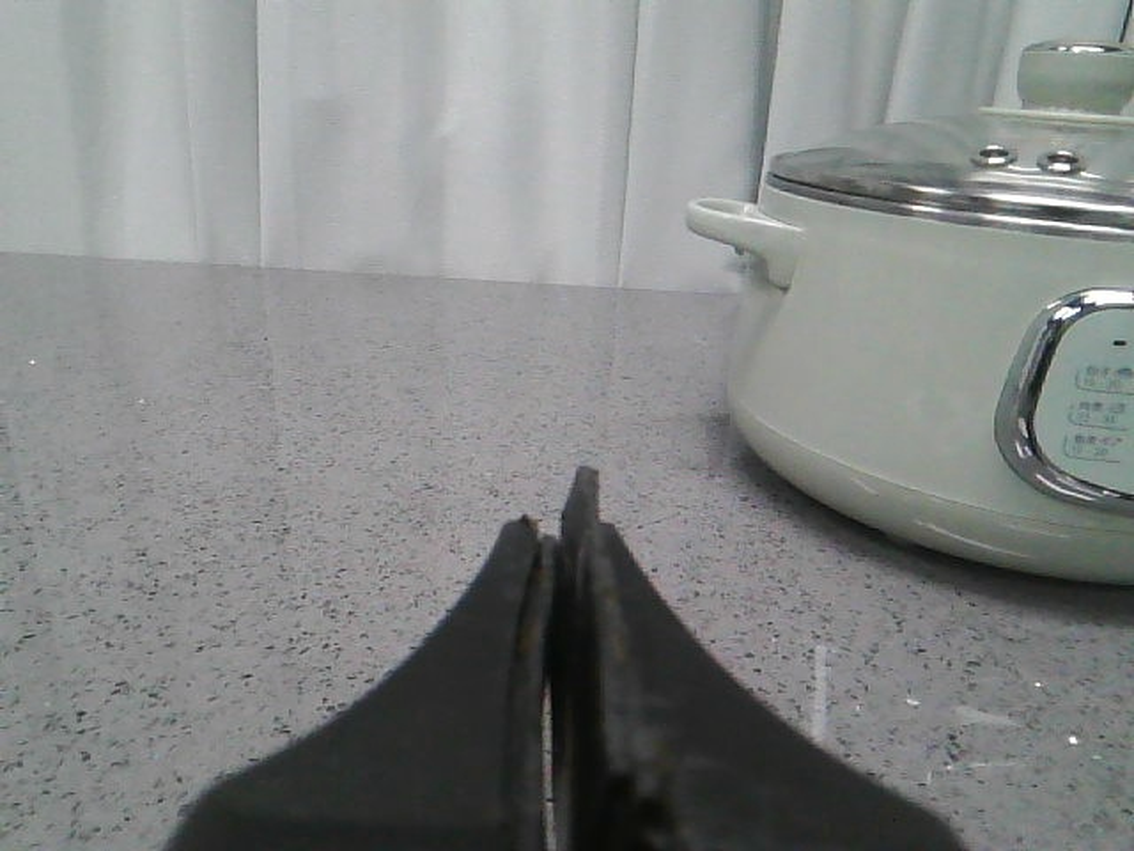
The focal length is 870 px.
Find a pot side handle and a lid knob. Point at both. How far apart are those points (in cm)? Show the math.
Pot side handle: at (734, 222), depth ≈ 34.7 cm
Lid knob: at (1065, 75), depth ≈ 34.8 cm
Offset in the image plane ≈ 14.4 cm
Depth offset = 34.8 − 34.7 = 0.1 cm
Straight-line distance = √(offset in the image plane² + depth offset²) = √(14.4² + 0.1²) = 14.4 cm
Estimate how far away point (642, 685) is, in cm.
7.7
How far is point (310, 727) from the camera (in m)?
0.233
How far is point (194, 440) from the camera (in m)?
0.409
